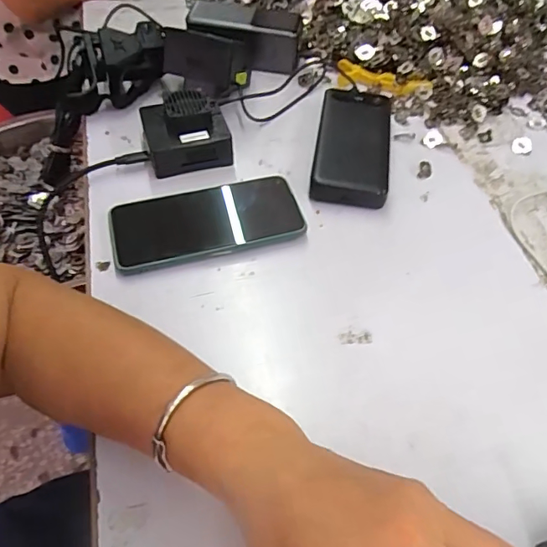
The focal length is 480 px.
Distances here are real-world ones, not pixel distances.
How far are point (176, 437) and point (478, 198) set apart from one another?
14.68 inches

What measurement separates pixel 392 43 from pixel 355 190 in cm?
24.9

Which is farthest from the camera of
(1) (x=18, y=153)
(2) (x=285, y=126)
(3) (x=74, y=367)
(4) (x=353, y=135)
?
(1) (x=18, y=153)

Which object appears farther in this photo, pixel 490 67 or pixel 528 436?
pixel 490 67

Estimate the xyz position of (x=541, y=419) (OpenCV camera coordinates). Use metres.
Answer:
(0.191, 0.104, 0.328)

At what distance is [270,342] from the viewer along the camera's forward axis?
0.366m

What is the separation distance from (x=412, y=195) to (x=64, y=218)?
530 millimetres

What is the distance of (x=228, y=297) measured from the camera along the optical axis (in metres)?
0.389

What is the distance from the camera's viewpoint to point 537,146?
1.701 ft

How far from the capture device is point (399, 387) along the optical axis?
0.345 m

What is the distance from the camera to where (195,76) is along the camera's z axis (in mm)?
512

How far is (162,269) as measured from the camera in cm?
40.6

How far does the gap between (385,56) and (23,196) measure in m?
0.558

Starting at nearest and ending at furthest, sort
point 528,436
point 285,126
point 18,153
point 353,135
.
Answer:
point 528,436 < point 353,135 < point 285,126 < point 18,153

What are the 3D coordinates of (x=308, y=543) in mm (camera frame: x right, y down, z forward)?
(14, 101, 177)

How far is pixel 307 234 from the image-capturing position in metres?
0.427

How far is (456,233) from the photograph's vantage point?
438 millimetres

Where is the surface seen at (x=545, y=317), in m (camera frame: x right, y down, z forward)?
(0.225, 0.037, 0.383)

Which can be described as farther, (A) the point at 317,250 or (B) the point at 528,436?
(A) the point at 317,250

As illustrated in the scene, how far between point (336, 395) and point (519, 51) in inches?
20.69

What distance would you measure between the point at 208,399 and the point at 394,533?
112 millimetres

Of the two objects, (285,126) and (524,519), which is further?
(285,126)

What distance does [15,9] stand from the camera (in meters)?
0.685
